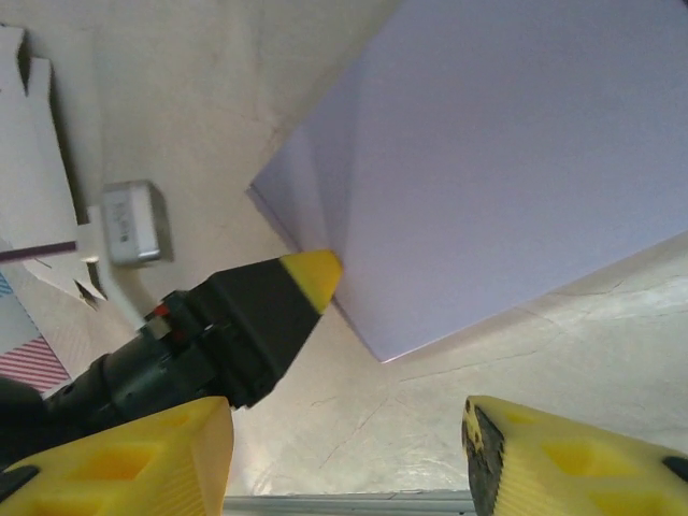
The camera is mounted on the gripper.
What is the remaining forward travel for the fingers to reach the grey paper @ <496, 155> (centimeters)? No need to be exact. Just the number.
12
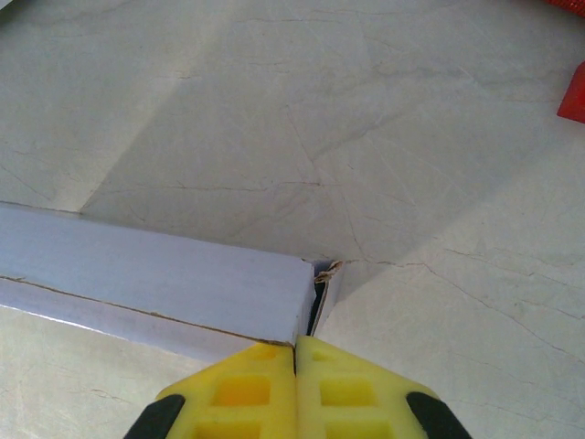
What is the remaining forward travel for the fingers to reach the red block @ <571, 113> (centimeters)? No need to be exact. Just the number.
14
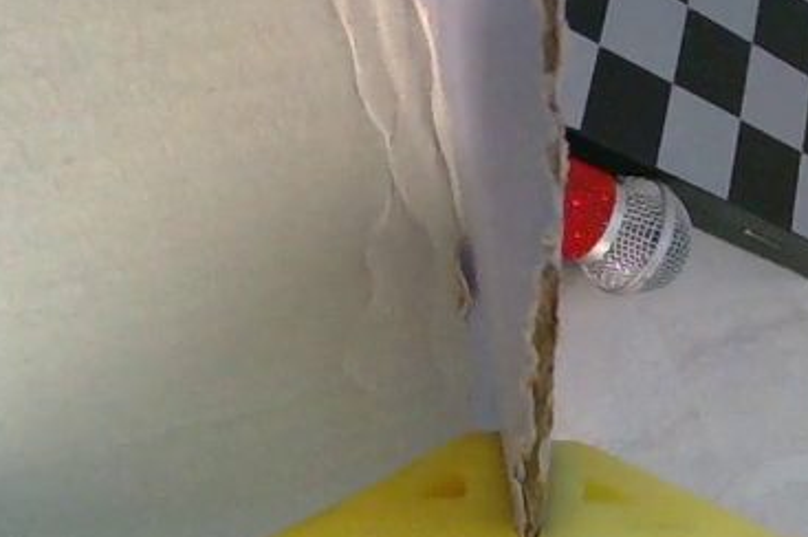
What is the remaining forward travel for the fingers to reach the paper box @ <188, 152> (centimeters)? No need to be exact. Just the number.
18
